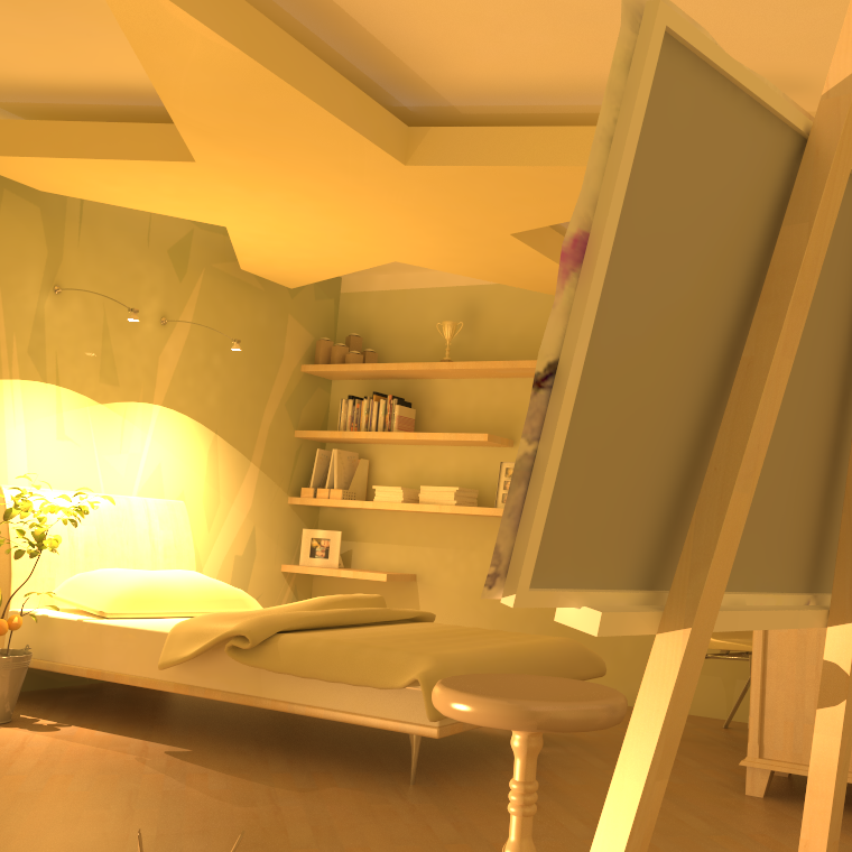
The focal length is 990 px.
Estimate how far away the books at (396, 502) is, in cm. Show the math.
Edge pixels: (373, 501), (418, 503)
Real size ~ 25.9 cm
Size in the image = sqrt((418 - 373)**2 + (503 - 501)**2) = 45 px
Distance = focal length * real size / size in the image = 990 * 25.9 / 45 = 569.8 cm
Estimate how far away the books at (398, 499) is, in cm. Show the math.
Edge pixels: (372, 499), (418, 501)
Real size ~ 26.6 cm
Size in the image = sqrt((418 - 372)**2 + (501 - 499)**2) = 46 px
Distance = focal length * real size / size in the image = 990 * 26.6 / 46 = 572.5 cm
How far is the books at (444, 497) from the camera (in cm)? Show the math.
Edge pixels: (419, 497), (477, 498)
Real size ~ 33.1 cm
Size in the image = sqrt((477 - 419)**2 + (498 - 497)**2) = 58 px
Distance = focal length * real size / size in the image = 990 * 33.1 / 58 = 565.0 cm
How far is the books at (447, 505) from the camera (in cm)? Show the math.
Edge pixels: (419, 503), (477, 504)
Real size ~ 33.2 cm
Size in the image = sqrt((477 - 419)**2 + (504 - 503)**2) = 58 px
Distance = focal length * real size / size in the image = 990 * 33.2 / 58 = 566.7 cm
